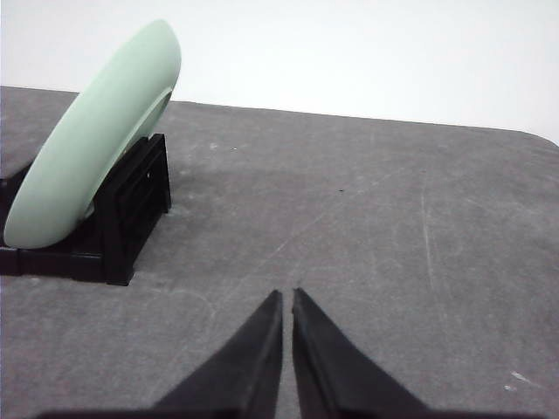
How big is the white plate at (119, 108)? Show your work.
Actual size ≈ 17.5 cm
Opposite edges: (13, 246), (174, 35)
Size in pixels = √((174 − 13)² + (246 − 35)²) = 265 px
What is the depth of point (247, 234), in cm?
36.3
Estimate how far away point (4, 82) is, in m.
0.69
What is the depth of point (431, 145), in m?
0.58
